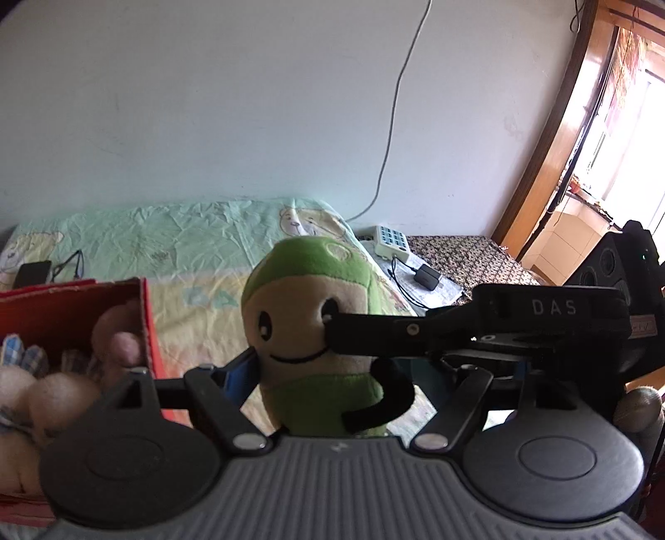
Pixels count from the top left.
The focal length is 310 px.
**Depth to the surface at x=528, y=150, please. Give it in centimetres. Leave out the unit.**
108.2

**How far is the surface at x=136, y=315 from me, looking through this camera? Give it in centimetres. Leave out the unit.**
23.0

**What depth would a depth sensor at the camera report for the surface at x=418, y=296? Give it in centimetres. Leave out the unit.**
76.7

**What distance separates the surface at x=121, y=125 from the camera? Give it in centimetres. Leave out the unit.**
43.2

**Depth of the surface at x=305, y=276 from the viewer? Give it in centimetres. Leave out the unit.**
13.1

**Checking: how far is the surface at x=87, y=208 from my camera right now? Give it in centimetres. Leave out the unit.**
48.4

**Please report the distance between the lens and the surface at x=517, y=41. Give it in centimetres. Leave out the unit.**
69.0

